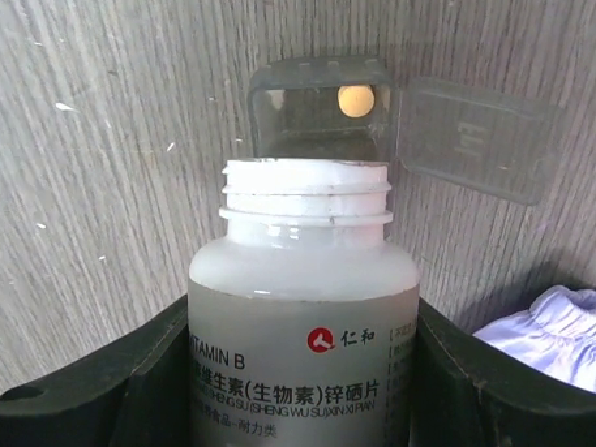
1. which of point (239, 310) and point (251, 31) does the camera see from farther away
Point (251, 31)
2. Depth check: which is nearer the camera, point (210, 308) or point (234, 44)?
Point (210, 308)
3. How far back from the lens is the tiny dark-tinted tub located at (320, 112) (meters)?
0.149 m
4. If you measured straight from point (251, 31) to the tiny dark-tinted tub located at (320, 112) with a ruler, what would you get (meters)?
0.029 m
5. How far does the camera sit from point (424, 233) (meters)?
0.189 m
6. Let me check the distance from point (239, 310) to point (127, 362). Report lengths in meters.
0.021 m
7. How far from the camera would you say point (127, 362) is (meters)?
0.090 m
8. What's the z-distance of point (437, 115) from the camera (meters)?
0.159 m
